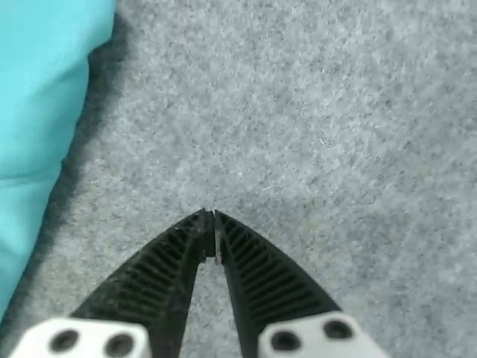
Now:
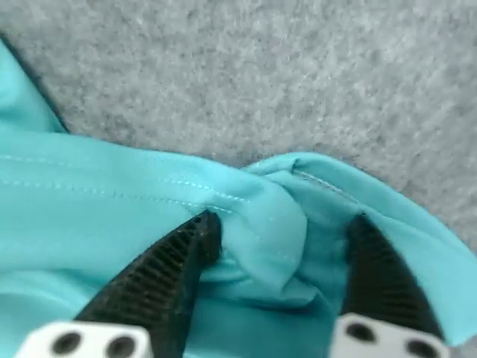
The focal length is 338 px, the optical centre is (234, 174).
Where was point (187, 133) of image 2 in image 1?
[234, 74]
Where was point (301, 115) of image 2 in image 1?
[330, 72]
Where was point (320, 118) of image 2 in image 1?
[344, 77]
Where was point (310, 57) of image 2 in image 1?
[342, 26]
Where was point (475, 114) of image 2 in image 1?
[457, 92]
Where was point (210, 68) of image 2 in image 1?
[264, 21]
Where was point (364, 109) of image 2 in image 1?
[378, 74]
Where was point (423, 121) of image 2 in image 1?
[421, 92]
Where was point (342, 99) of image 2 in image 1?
[362, 63]
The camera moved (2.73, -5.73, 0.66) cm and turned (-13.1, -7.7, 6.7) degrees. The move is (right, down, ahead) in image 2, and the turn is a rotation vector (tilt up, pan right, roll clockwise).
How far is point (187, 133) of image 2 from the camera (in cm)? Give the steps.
In image 1: (234, 74)
Lens distortion: small
Corrected for the turn = (234, 74) rotated by (13.1, 7.7, -6.7) degrees = (264, -21)
Disparity in y = -21 - 133 = -154 px
Pixels from centre = -21 - 174 = -195 px
Depth = (focal length · move down - pixels from centre · move ahead) / disparity = (338 · (-5.73) - (-195) · 0.66) / (-154) = (-1936.74 - (-128.7)) / (-154) = -1808.04 / (-154) = 11.7 cm
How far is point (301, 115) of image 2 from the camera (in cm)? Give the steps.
In image 1: (330, 72)
Lens distortion: small
Corrected for the turn = (330, 72) rotated by (13.1, 7.7, -6.7) degrees = (376, -44)
Disparity in y = -44 - 115 = -159 px
Pixels from centre = -44 - 174 = -218 px
Depth = (focal length · move down - pixels from centre · move ahead) / disparity = (338 · (-5.73) - (-218) · 0.66) / (-159) = (-1936.74 - (-143.88)) / (-159) = -1792.86 / (-159) = 11.3 cm
